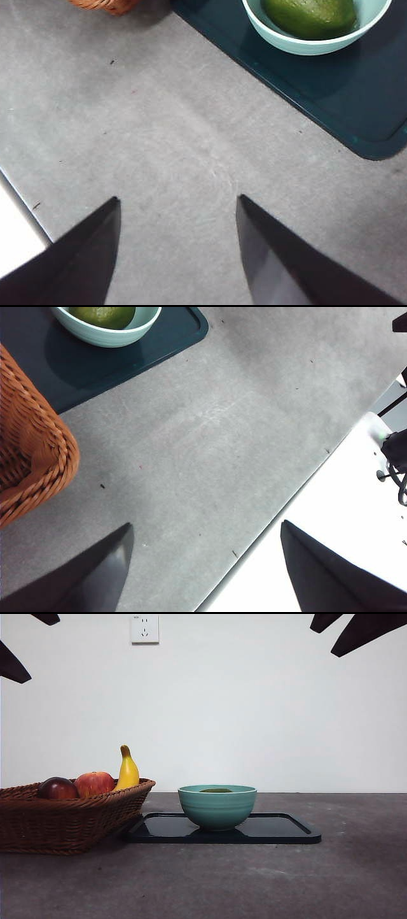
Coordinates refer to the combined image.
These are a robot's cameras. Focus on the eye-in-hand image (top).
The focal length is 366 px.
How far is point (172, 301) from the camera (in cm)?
29.5
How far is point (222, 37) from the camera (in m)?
0.36
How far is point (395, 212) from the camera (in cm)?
28.7
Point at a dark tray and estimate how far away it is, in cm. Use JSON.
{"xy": [366, 109], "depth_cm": 31.4}
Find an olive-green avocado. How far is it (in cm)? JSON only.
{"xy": [308, 1], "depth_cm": 30.5}
